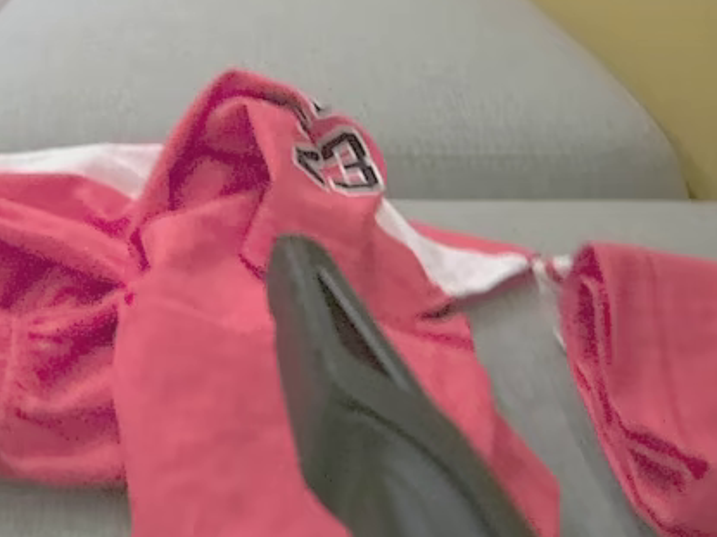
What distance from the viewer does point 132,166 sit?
0.351m

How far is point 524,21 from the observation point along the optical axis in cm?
77.1

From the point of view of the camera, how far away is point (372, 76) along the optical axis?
61.7 cm

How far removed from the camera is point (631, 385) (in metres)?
0.265

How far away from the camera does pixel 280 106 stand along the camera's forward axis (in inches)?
11.77

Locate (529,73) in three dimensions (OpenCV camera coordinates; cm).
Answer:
(11.6, -13.9, 65.4)

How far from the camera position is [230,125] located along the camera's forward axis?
0.296m

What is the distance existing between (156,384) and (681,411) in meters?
0.138

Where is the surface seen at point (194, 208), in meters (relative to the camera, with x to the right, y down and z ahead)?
(-0.056, -0.021, 0.296)

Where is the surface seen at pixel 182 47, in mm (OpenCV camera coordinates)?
(-129, -169, 638)

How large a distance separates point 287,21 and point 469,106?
17.4 cm

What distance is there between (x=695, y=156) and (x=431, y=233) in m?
0.334

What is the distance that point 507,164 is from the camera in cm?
57.9

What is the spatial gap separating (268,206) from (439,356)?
66 mm

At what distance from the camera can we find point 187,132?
298 mm

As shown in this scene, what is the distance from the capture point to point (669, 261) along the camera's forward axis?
281 mm
